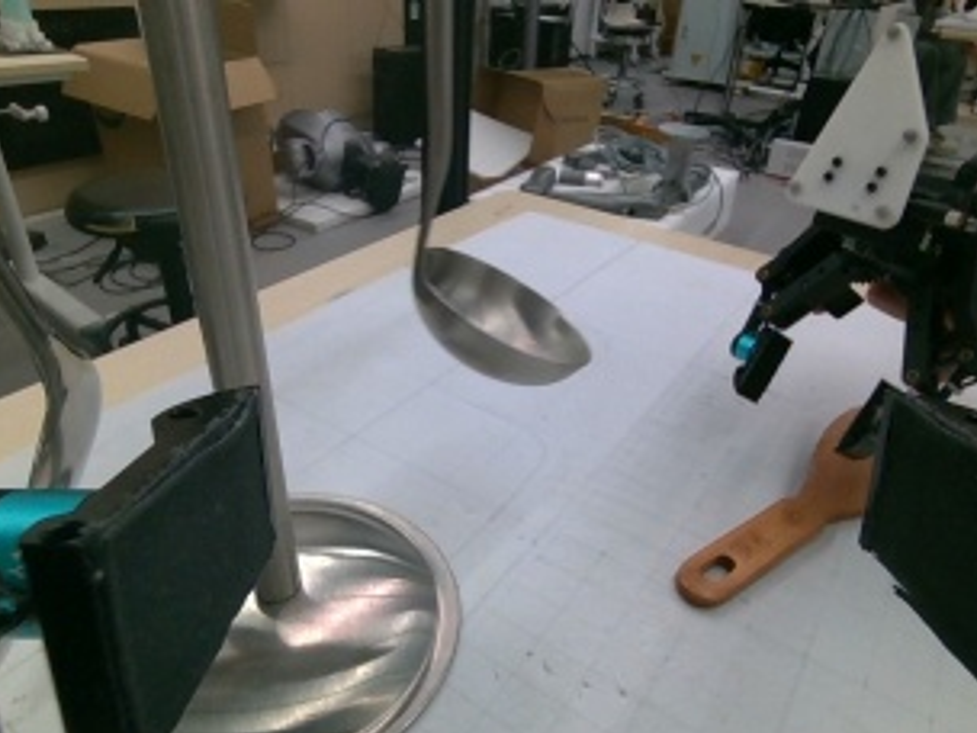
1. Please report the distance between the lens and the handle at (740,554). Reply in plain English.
12.7 inches.
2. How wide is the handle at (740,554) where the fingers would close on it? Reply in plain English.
It measures about 0.9 inches.
